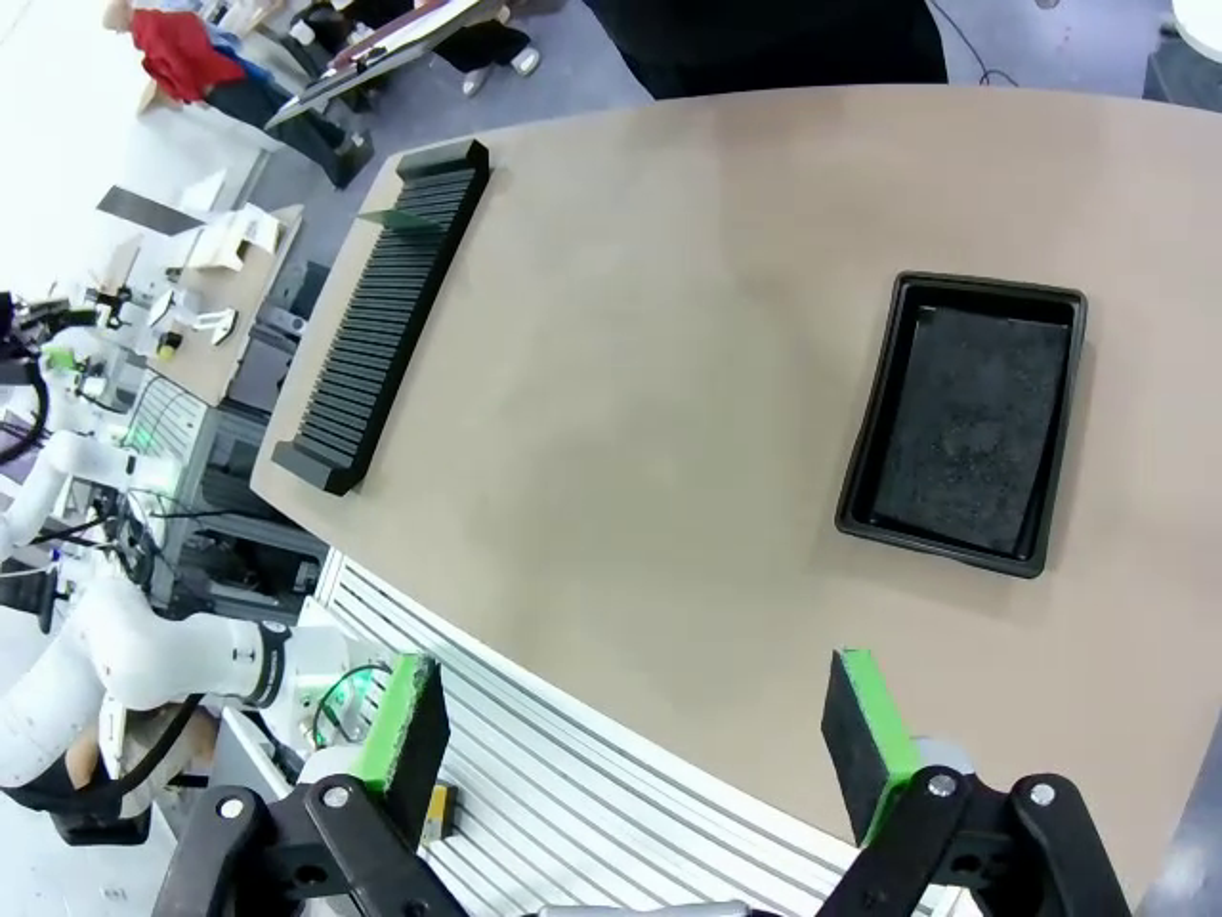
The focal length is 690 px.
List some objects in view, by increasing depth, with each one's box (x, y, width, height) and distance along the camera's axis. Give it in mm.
1. black rectangular tray: [836, 273, 250, 306]; 413 mm
2. black slotted rack: [273, 141, 218, 354]; 829 mm

